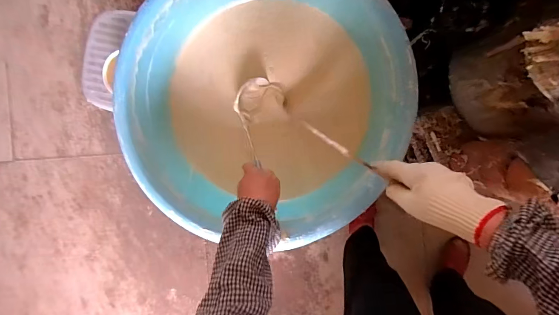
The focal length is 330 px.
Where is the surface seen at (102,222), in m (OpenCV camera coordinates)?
(-0.709, 0.256, 1.351)

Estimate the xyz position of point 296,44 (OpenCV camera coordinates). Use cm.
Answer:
(3.7, -24.3, 69.5)

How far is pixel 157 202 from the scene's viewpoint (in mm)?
606

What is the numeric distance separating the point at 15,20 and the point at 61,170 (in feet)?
2.17

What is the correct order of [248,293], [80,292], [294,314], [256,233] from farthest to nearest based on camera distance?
[80,292] → [294,314] → [256,233] → [248,293]

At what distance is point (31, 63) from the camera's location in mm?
1351

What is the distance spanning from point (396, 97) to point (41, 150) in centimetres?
144.6

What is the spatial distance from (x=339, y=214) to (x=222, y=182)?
0.28m

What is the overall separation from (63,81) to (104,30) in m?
0.57

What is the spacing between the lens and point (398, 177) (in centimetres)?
44.9

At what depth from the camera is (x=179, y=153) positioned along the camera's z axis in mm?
713

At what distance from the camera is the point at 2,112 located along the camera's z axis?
4.519ft

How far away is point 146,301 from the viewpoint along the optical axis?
1.36 metres

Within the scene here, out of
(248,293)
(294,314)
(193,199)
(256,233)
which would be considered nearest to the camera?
(248,293)

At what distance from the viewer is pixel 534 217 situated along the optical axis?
326mm

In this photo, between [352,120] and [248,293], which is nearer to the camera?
[248,293]

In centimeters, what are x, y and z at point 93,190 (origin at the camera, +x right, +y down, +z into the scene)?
(-74.5, 13.0, 133.6)

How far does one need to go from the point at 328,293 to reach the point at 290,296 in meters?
0.14

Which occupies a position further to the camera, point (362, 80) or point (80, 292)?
point (80, 292)

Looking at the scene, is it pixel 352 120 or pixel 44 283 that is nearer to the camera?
pixel 352 120

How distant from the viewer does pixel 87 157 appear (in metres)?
1.33

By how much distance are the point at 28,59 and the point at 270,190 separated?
1415 millimetres

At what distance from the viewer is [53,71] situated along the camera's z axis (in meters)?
1.34
